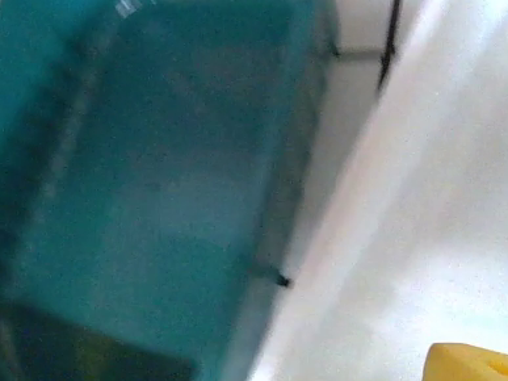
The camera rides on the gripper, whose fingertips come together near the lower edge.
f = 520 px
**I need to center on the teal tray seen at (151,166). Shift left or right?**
left

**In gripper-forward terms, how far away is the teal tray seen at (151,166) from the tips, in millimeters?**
around 162 millimeters

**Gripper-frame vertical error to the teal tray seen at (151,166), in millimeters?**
32 millimeters down

